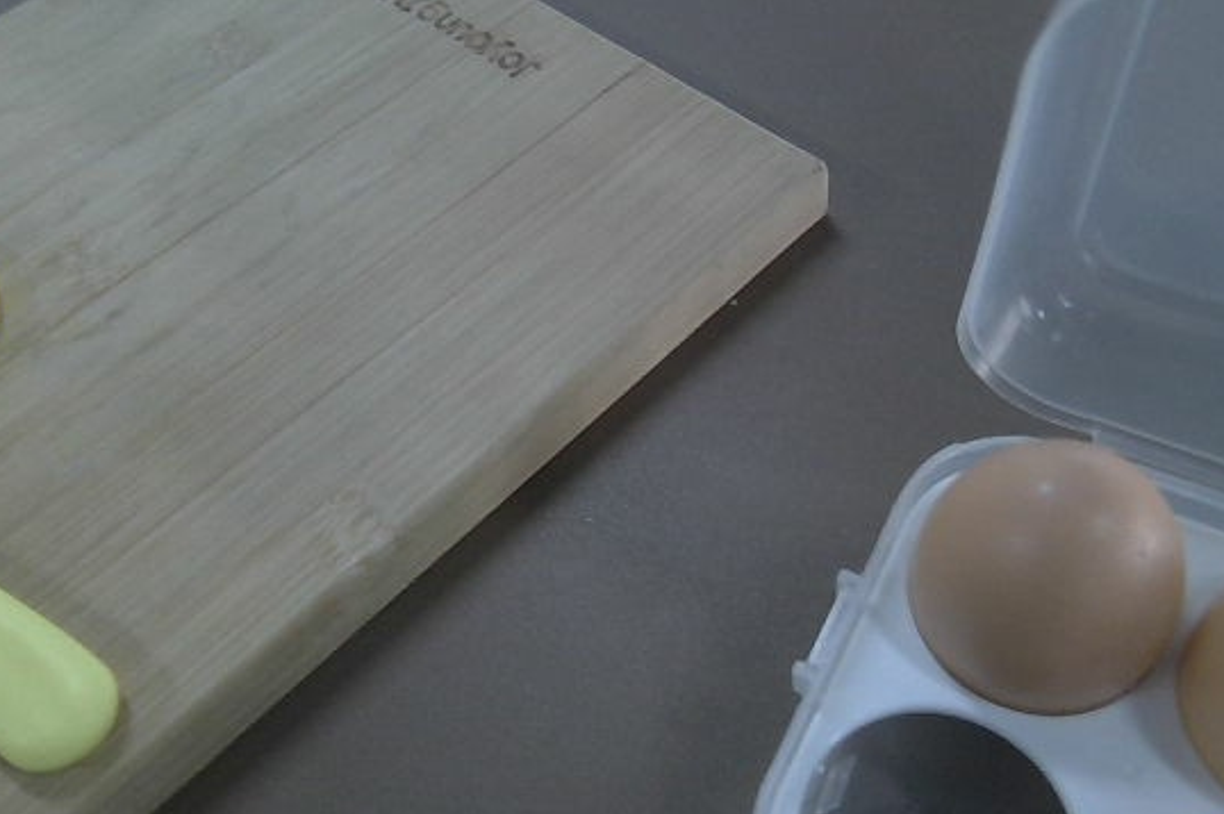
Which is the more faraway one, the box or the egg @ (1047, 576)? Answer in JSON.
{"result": "box"}

